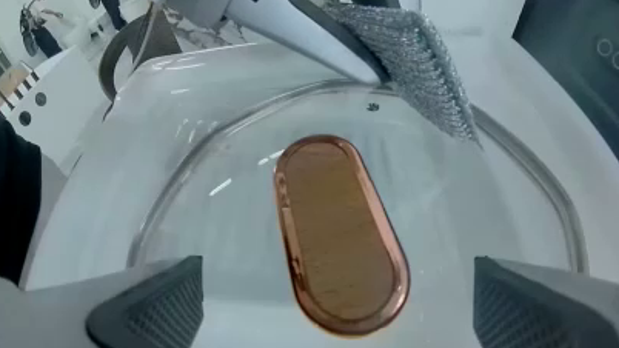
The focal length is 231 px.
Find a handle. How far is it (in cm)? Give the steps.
Pixel: (339, 232)
Edges: (287, 257), (385, 216)
Span in pixels = √((385 − 287)² + (257 − 216)²) = 106 px
Real span ≈ 3.5 cm
Distance from the camera = focal length × real span / span in pixels = 231 × 3.5 / 106 = 7.6 cm
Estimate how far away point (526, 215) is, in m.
0.13
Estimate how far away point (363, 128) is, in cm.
21.2
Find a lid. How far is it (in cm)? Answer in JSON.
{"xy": [463, 210], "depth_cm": 15.4}
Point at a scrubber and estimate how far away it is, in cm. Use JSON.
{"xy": [425, 71], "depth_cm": 11.1}
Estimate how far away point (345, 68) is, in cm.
13.7
